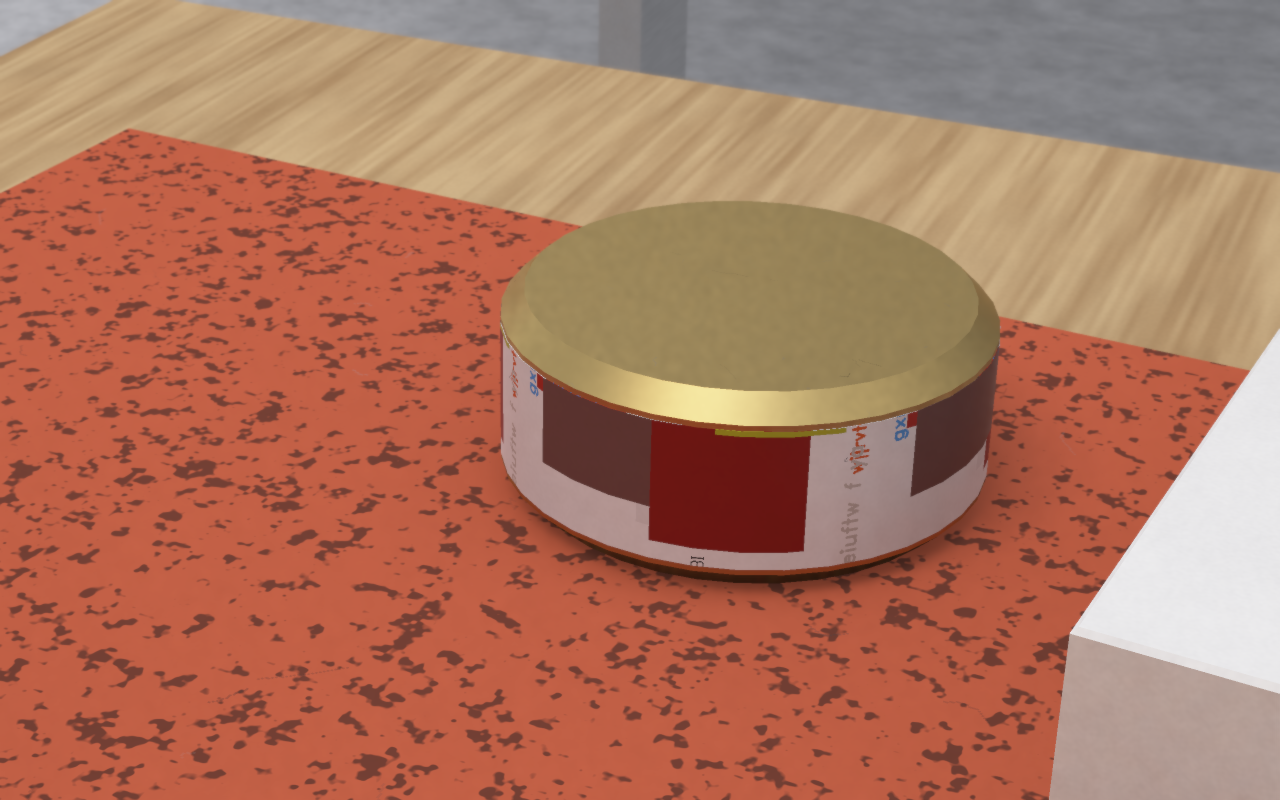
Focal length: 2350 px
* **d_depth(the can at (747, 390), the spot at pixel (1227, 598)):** 7.4 centimeters
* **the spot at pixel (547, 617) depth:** 37.1 centimeters
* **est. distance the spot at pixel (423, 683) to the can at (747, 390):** 6.7 centimeters
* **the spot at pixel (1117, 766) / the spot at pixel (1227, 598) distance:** 2.5 centimeters
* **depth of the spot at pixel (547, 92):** 59.0 centimeters
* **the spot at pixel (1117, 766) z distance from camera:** 29.0 centimeters
